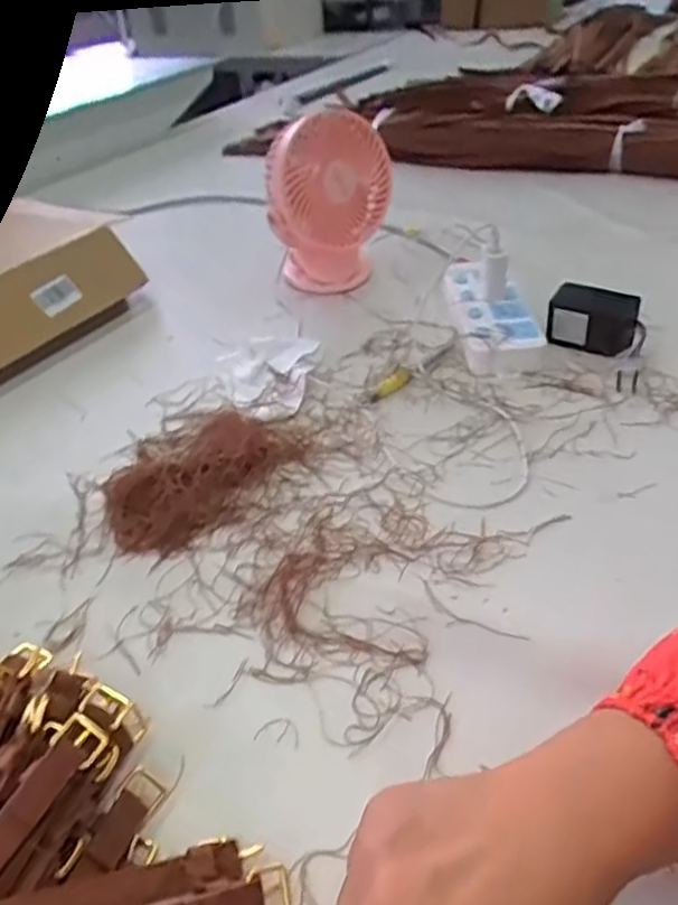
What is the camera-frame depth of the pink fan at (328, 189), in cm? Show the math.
Edges: (328, 107), (328, 294)
True size across the line of sight ~ 20.0 cm
Size in pixels = 294 - 107 = 187 px
Focal length ~ 700 px
Depth = focal length * true size / size in pixels = 700 * 20.0 / 187 = 74.9 cm
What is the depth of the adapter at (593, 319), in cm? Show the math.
Edges: (548, 311), (636, 329)
True size across the line of sight ~ 8.7 cm
Size in pixels = sqrt((636 - 548)**2 + (329 - 311)**2) = 90 px
Depth = focal length * true size / size in pixels = 700 * 8.7 / 90 = 67.7 cm
